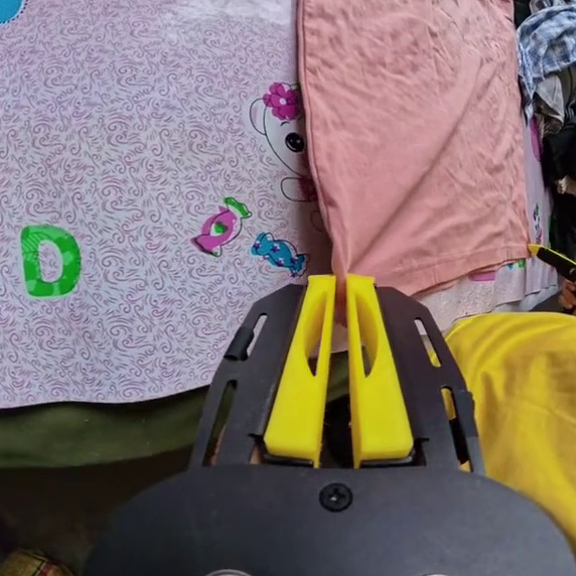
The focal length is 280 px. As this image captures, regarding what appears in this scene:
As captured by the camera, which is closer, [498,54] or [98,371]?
[98,371]

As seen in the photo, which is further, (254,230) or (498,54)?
(498,54)

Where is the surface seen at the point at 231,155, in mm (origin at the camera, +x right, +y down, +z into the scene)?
(-47, -102, 206)

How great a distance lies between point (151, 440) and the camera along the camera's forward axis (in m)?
0.215

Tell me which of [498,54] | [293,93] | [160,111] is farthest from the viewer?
[498,54]

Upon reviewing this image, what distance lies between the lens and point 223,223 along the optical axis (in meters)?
0.213

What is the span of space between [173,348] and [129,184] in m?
0.119

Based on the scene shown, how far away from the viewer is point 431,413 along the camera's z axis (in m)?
0.064

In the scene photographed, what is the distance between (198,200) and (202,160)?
31 millimetres

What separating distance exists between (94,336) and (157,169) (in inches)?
4.82

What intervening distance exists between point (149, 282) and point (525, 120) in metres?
0.955

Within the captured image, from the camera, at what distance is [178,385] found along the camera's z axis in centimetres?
20.3

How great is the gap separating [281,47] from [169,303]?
24.0cm

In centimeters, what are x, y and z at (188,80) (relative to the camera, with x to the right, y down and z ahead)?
(-8.1, -15.6, 17.6)

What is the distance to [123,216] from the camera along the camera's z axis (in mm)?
172

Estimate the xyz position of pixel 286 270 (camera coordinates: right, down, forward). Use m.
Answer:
(-0.002, -0.016, 0.250)

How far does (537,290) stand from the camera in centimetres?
71.6

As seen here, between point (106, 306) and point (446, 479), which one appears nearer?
point (446, 479)

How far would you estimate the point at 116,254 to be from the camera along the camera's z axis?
6.82 inches

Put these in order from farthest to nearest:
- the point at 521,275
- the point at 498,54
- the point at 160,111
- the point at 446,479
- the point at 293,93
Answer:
1. the point at 521,275
2. the point at 498,54
3. the point at 293,93
4. the point at 160,111
5. the point at 446,479

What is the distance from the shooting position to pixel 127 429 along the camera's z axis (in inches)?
7.87

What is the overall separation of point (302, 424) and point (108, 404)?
19.4 centimetres

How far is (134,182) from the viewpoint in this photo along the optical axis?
17.2cm
